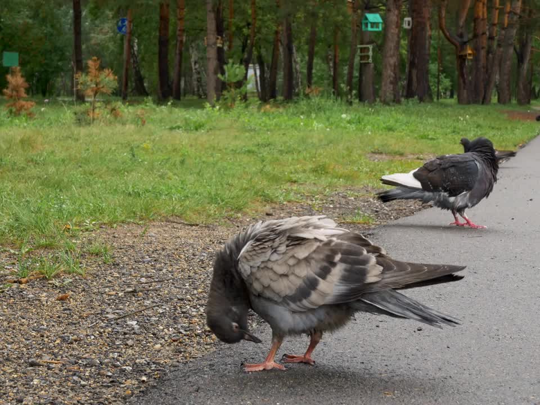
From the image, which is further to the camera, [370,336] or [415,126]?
[415,126]

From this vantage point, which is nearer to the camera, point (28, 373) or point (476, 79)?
point (28, 373)

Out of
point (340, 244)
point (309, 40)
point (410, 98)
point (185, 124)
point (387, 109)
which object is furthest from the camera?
point (309, 40)

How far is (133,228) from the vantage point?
26.5 ft

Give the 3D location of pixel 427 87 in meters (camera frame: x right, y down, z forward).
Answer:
(8.87, -6.47, 45.73)

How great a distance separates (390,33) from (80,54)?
48.9 feet

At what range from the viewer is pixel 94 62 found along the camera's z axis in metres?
20.2

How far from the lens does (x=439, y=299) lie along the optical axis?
5963 millimetres

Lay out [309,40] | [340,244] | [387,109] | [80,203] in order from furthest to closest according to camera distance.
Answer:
[309,40], [387,109], [80,203], [340,244]

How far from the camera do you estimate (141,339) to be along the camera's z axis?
492cm

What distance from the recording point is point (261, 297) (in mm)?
4304

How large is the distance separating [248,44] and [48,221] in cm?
4671

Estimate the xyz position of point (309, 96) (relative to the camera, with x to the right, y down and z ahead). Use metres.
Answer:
(1.55, -4.13, 31.66)

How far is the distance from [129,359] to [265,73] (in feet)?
179

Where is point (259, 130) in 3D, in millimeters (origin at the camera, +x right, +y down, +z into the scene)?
(-252, -1737, 19655)

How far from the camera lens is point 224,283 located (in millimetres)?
4396

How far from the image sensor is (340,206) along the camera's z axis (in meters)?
10.1

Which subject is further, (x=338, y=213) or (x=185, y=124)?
(x=185, y=124)

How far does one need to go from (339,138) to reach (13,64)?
3121cm

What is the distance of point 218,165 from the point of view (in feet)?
41.9

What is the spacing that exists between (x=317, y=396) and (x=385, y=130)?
1753cm

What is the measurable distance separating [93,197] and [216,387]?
549 cm

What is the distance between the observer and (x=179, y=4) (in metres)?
37.5
